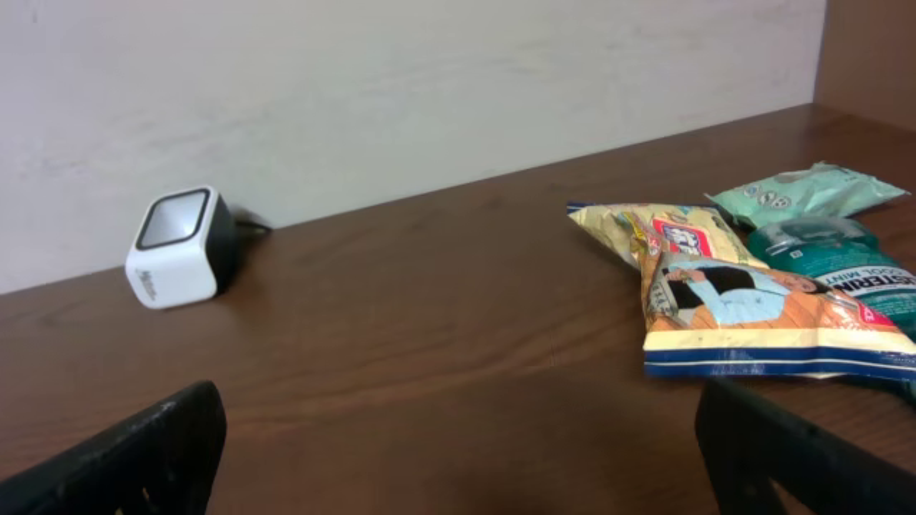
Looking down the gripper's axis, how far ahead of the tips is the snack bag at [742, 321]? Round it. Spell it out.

thirteen centimetres

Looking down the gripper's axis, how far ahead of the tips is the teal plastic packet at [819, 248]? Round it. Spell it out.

twenty-two centimetres

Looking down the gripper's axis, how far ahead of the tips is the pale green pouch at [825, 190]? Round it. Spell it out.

twenty-nine centimetres

